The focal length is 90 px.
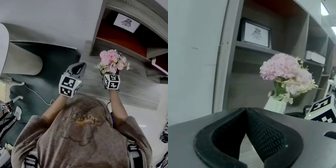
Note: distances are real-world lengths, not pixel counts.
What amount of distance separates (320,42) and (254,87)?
54.7 cm

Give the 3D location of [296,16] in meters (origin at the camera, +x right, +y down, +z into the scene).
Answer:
(0.223, -0.311, 0.332)

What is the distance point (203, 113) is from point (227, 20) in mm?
390

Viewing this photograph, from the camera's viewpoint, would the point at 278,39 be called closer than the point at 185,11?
No

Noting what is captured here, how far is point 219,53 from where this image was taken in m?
0.291

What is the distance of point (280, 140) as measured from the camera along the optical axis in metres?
0.061

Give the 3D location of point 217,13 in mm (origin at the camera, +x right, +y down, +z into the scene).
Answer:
(-123, -253, 243)

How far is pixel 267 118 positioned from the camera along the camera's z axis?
8.8cm

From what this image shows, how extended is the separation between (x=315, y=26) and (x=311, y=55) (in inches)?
8.18

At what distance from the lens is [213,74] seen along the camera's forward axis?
0.324 meters

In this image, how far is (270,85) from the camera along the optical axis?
498 millimetres

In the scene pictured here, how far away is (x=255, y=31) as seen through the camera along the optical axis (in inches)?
12.43

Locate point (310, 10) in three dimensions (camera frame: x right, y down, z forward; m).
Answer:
(0.485, -0.546, 0.495)

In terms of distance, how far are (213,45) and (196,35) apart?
7.1 cm

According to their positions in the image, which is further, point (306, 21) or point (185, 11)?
point (306, 21)

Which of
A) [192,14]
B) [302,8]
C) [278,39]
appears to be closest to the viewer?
[192,14]

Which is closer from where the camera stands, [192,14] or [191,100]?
[192,14]

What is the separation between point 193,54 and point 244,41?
192 mm

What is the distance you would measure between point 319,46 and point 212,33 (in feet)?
2.188

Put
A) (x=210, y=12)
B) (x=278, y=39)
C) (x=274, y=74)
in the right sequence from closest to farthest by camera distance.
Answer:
(x=274, y=74)
(x=210, y=12)
(x=278, y=39)

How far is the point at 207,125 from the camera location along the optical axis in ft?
0.223

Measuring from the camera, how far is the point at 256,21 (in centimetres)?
31.5

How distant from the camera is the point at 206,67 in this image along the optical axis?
302 mm
